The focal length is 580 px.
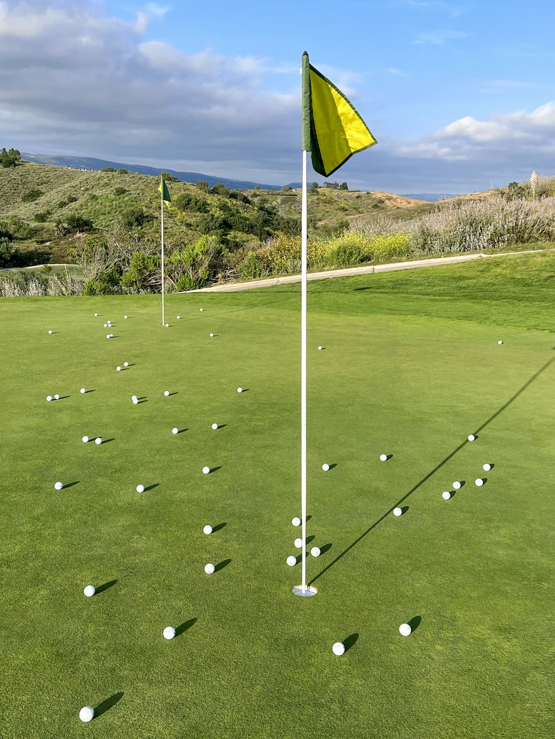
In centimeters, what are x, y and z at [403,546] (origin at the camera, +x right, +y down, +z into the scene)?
(90, 127, 419)

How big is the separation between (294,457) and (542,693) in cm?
331

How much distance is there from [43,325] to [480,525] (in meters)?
11.6

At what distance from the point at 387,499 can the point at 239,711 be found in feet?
8.39

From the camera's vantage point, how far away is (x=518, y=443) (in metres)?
6.27

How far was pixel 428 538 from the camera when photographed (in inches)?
171

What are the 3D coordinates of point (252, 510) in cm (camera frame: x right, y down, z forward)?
(-20, 115, 473)

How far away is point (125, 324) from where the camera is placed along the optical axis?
1378 cm

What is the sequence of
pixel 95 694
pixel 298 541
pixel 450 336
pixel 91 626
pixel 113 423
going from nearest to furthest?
pixel 95 694 → pixel 91 626 → pixel 298 541 → pixel 113 423 → pixel 450 336

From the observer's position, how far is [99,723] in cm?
262

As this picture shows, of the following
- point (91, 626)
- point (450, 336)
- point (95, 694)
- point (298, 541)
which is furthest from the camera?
point (450, 336)

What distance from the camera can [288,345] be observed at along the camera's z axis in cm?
1164

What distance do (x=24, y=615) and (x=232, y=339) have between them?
29.3ft

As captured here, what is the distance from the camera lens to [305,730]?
8.47ft

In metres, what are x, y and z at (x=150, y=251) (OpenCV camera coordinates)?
(-8.37, -7.76, 38.53)

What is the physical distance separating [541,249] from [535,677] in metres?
22.6

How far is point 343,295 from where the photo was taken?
18578 mm

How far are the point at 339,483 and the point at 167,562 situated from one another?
187 cm

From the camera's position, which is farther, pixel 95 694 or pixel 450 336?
pixel 450 336

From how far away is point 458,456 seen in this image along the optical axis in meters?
5.91

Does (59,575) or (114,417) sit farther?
(114,417)

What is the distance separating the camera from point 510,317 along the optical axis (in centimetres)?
1506

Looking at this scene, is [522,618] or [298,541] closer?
[522,618]
